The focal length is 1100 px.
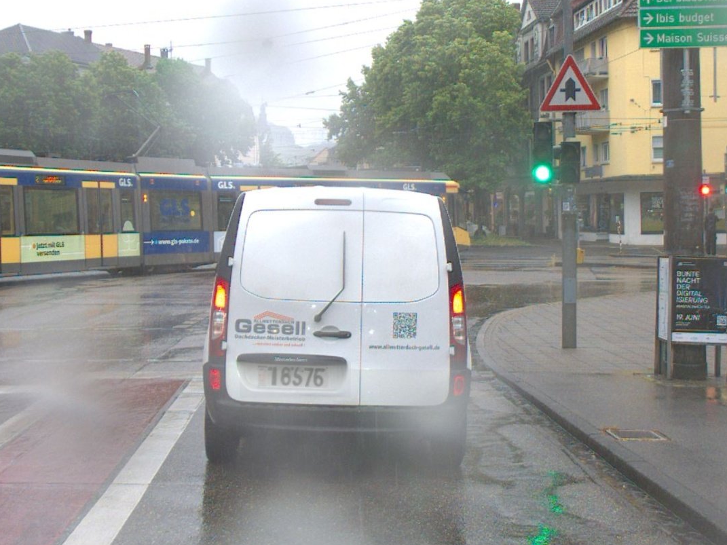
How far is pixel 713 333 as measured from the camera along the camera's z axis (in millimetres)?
11662

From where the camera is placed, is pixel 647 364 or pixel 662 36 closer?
pixel 662 36

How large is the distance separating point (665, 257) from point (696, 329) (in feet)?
2.82

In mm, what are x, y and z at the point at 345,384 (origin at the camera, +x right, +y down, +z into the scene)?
(-110, 657, 6789)

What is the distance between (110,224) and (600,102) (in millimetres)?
20315

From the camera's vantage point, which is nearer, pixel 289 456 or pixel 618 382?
pixel 289 456

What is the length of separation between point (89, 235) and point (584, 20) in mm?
21663

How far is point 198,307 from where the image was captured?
684cm

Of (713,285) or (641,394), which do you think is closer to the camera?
(641,394)

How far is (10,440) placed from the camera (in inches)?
309

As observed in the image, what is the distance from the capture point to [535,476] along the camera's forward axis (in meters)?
6.68

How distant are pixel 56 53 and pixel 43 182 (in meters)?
52.6

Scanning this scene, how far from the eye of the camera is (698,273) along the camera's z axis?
1165cm

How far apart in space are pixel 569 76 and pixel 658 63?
3131mm

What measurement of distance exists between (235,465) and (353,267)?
53.8 inches

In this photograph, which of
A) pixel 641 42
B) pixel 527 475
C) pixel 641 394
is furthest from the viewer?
pixel 641 42

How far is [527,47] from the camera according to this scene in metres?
12.1

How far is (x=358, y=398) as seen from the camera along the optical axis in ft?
22.4

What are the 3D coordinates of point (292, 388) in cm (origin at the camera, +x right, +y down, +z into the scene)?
(-44, 68, 683)

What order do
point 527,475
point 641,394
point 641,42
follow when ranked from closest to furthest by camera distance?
point 527,475 → point 641,394 → point 641,42

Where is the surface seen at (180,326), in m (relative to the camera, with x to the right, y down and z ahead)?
(-1.14, 0.32, 6.82)

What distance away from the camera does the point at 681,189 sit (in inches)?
460

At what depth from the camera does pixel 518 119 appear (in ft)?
215
